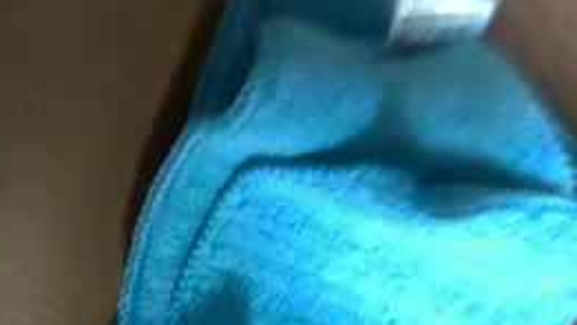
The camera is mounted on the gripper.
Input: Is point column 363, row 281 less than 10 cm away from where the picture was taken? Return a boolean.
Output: false
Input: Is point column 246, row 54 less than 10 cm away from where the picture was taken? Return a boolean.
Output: false
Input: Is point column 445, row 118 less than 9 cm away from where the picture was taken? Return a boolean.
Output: false
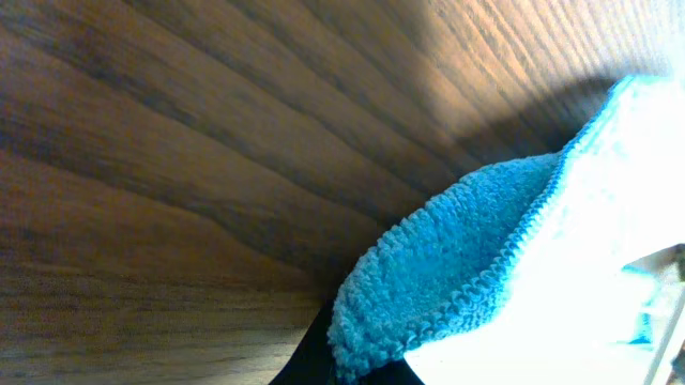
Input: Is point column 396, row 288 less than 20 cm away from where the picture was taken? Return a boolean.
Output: true
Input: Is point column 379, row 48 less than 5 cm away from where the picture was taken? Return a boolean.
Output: false
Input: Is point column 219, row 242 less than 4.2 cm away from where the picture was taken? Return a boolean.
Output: false
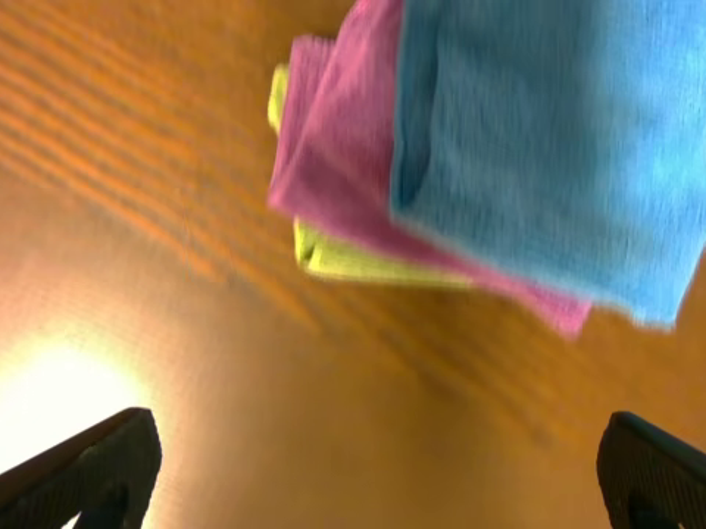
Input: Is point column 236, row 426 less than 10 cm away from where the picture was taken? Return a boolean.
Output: false
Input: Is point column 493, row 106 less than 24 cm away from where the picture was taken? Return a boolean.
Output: true
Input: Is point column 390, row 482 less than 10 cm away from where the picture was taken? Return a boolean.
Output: false
